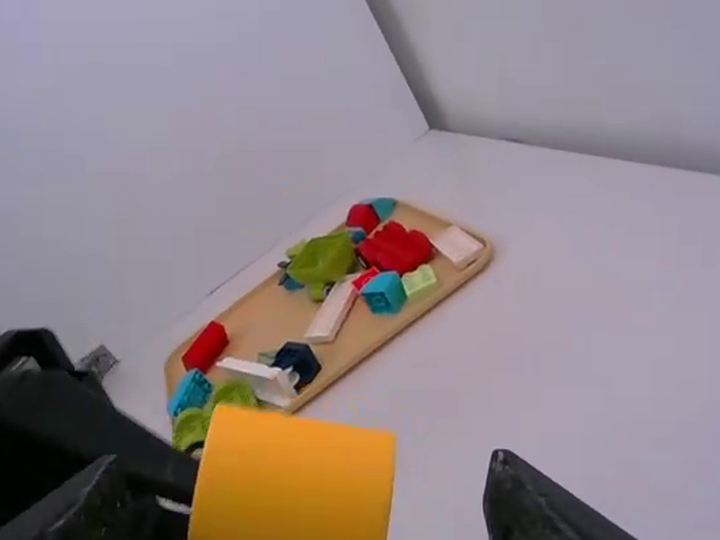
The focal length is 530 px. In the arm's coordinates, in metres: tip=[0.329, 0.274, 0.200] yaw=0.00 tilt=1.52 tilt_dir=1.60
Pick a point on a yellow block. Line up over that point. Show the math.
Yellow block: pixel (290, 493)
Where the gripper would land: (307, 482)
Gap right in the image ≈ 0.002 m
Gap up in the image ≈ -0.008 m
Image right, in the arm's axes = (cos(yaw), sin(yaw)) = (cos(0.00), sin(0.00)) = (1.000, 0.000)
Image up, in the arm's axes = (-sin(yaw), cos(yaw)) = (0.000, 1.000)
Move = gap right × image right + gap up × image up = 0.002 × (1.000, 0.000) + (-0.008) × (0.000, 1.000) = (0.002, -0.008) m
Goal = tip + move = (0.329, 0.274) + (0.002, -0.008) = (0.331, 0.266) m
Distance to move = √(0.002² + (-0.008)²) = 0.008 m
Lined up to begin with (within 0.02 m)? 0.008 < 0.02, so yes
